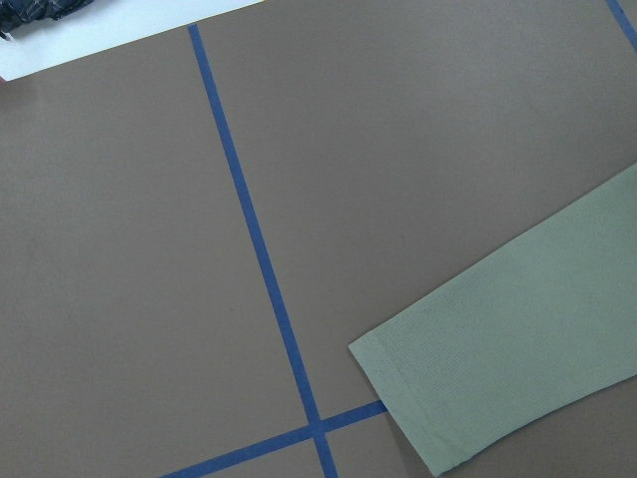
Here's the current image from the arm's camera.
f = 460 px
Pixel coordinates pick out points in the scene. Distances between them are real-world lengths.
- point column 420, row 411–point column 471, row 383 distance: 4.7 cm.
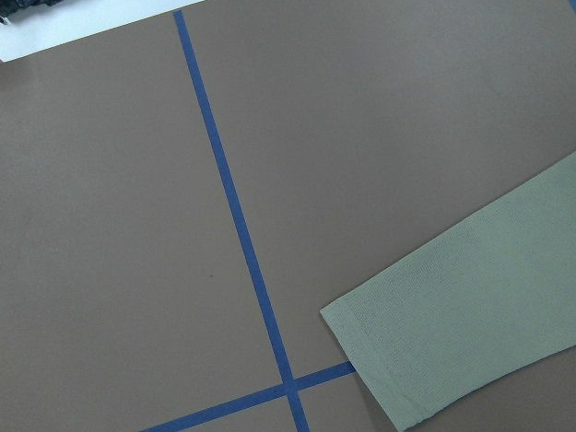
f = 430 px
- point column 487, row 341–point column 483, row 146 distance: 18.1 cm.
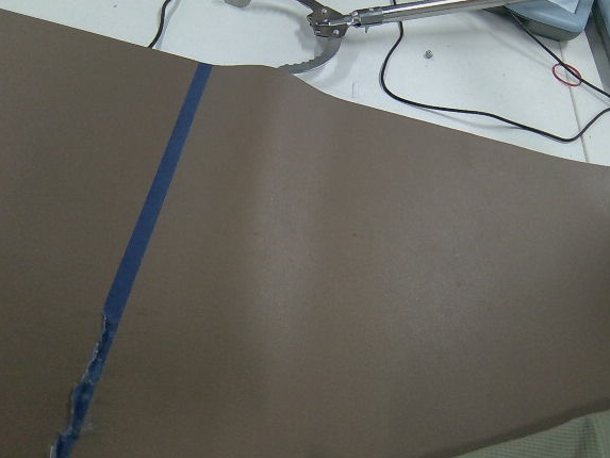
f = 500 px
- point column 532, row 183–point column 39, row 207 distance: 32.7 cm.
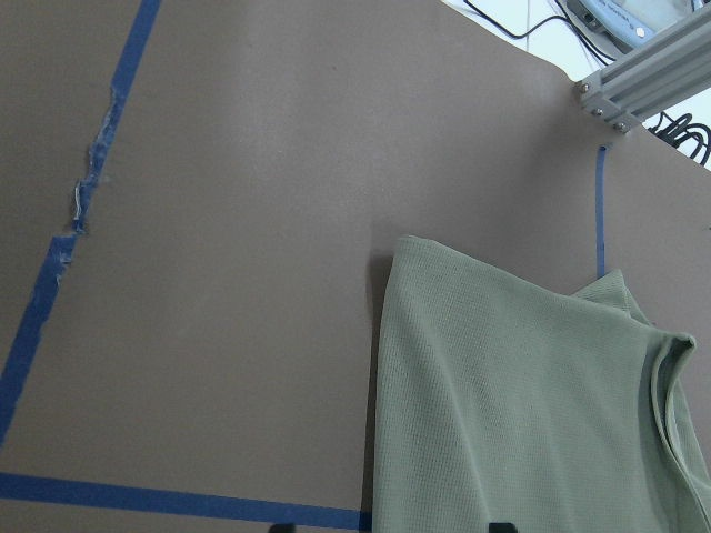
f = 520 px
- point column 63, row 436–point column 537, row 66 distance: 47.0 cm.
